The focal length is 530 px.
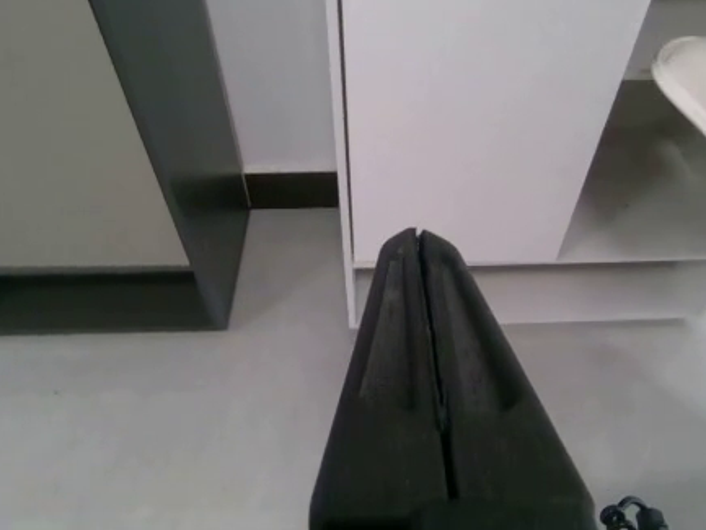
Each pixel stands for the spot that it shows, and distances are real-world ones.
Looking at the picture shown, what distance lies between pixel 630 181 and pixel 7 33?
680 millimetres

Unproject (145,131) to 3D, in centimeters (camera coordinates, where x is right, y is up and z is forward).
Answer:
(-19.0, 12.3, 49.9)

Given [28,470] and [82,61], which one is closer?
[82,61]

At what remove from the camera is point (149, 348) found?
0.709 meters

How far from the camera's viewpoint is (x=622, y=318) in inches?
26.78

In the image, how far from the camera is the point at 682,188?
657 mm

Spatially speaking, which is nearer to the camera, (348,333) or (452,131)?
(452,131)

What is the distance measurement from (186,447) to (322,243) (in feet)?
1.138

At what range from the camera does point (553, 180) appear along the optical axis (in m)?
0.525

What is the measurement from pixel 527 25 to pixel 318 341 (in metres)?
0.445

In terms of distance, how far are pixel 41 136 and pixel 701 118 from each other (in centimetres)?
56.8

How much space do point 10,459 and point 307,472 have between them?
0.346 meters

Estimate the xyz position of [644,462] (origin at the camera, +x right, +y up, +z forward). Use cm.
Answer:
(32.9, -22.2, 57.9)

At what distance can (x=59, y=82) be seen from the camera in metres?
0.459

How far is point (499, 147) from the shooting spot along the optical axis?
0.500 meters

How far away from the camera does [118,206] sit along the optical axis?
0.562 m

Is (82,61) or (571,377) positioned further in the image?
(571,377)

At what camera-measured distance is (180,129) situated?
575 millimetres

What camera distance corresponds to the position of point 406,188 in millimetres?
545

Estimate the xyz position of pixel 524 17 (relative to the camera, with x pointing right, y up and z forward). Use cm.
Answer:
(13.3, 19.2, 40.9)

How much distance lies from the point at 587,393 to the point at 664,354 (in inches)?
4.94
